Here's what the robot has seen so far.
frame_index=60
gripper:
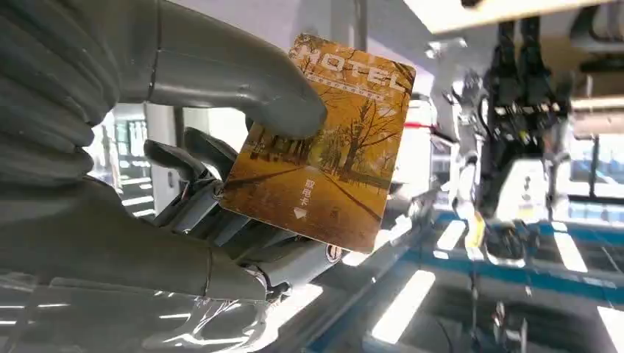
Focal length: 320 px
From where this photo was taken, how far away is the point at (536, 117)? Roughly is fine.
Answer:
6 feet
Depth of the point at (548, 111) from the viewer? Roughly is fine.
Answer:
6 feet
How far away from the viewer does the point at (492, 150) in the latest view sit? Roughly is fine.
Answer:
6 feet
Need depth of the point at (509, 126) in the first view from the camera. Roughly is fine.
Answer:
6 feet
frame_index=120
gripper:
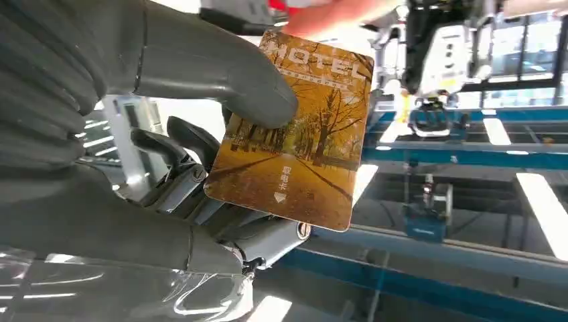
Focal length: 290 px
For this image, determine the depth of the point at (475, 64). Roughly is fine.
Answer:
6 feet
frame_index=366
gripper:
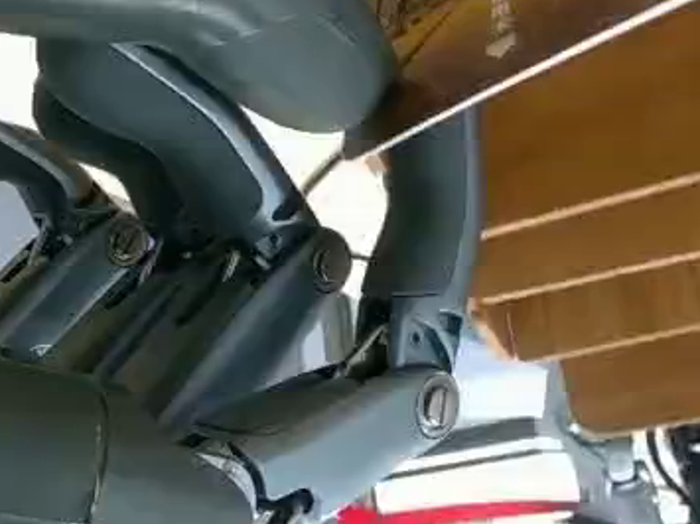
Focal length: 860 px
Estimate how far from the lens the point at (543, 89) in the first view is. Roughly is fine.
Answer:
6 feet
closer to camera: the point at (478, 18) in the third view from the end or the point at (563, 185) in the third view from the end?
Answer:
the point at (478, 18) in the third view from the end
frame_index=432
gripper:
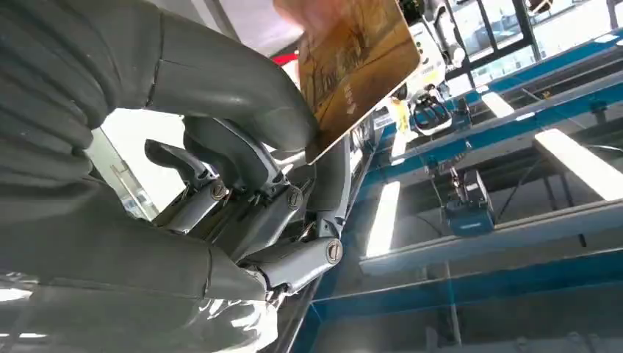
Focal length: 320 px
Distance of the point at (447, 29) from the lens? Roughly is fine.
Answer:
6 feet
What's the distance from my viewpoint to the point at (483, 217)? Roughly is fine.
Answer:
7 feet
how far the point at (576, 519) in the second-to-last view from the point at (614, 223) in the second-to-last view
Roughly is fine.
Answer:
11 feet
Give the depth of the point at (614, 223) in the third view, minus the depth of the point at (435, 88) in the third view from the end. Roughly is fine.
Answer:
-5 feet
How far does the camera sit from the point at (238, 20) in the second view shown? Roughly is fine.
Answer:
4 feet
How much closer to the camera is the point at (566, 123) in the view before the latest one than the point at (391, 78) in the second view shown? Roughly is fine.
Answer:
5 feet
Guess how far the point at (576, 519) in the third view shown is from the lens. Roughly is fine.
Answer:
11 feet
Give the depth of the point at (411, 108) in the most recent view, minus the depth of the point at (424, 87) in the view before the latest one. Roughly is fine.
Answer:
6 feet
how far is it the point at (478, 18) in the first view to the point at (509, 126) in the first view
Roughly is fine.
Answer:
5 feet
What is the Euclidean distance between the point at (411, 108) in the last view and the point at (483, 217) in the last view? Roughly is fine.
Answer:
3 feet
